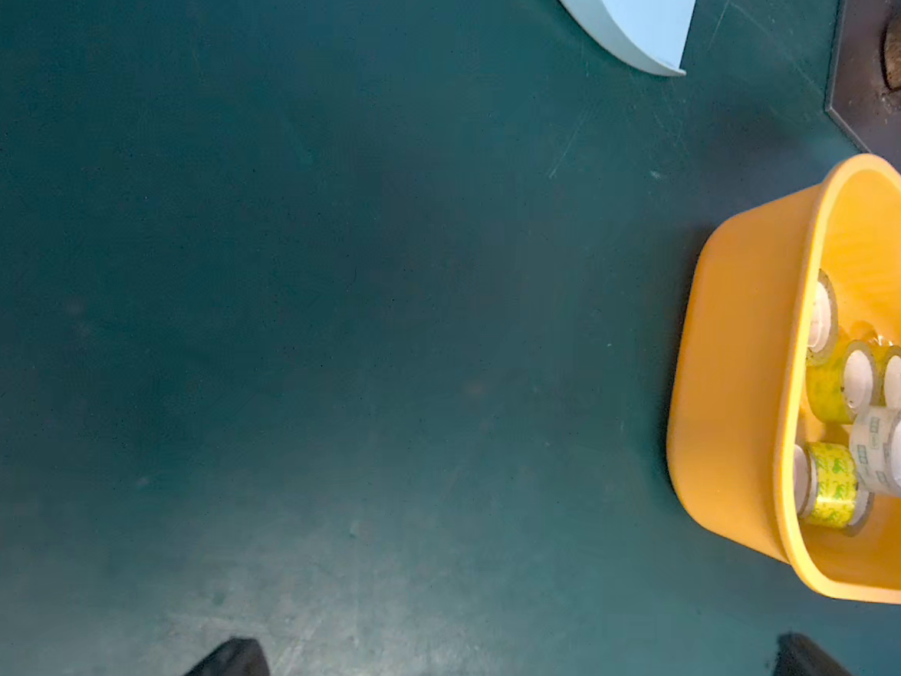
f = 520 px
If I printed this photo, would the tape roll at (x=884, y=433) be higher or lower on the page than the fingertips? higher
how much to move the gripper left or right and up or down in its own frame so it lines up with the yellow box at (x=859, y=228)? right: 163 millimeters, up: 23 millimeters
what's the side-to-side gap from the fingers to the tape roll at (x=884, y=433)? right: 188 millimeters
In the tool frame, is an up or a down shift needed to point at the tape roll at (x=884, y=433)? down
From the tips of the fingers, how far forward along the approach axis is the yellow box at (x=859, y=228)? 181 millimeters
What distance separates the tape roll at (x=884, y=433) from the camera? 265 millimeters
